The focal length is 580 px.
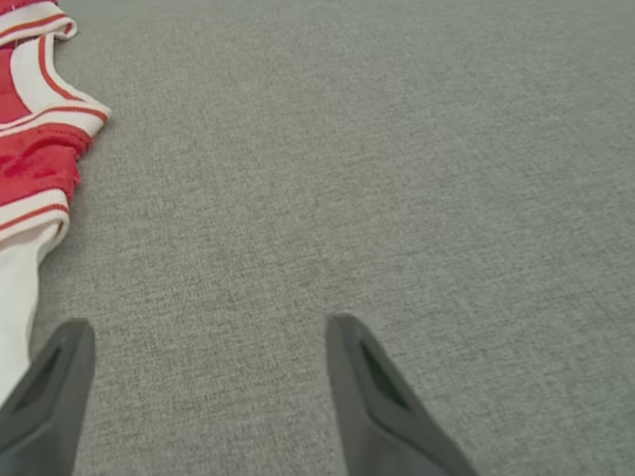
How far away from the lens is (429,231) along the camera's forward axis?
204 mm

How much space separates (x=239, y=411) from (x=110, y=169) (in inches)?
4.79

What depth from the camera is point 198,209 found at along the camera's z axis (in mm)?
209

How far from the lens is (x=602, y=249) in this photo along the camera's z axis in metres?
0.20

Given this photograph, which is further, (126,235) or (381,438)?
(126,235)

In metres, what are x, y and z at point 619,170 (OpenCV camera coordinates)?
(0.103, -0.023, 0.232)

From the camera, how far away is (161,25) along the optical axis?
0.34 metres

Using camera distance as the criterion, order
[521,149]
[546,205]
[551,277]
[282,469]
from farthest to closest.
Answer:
[521,149], [546,205], [551,277], [282,469]

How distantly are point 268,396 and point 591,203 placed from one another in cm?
13.1

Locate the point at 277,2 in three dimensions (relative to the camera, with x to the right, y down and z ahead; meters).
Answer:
(-0.025, -0.138, 0.358)

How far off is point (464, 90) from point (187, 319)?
0.17 metres

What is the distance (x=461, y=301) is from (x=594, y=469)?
0.181ft

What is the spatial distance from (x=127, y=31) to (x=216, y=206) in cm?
18.3

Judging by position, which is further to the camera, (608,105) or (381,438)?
(608,105)

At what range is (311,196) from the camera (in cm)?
21.5

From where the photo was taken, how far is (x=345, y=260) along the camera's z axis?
19.3cm

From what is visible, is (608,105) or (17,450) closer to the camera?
(17,450)

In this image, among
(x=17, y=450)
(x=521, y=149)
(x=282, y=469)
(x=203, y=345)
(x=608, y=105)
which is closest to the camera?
(x=17, y=450)

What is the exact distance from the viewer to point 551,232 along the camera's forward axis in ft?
0.68

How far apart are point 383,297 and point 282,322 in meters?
0.03

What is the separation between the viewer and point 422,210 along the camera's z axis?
211 mm

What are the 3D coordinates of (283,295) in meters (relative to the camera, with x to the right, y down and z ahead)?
(-0.010, 0.018, 0.181)

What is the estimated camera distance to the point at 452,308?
18.1 cm
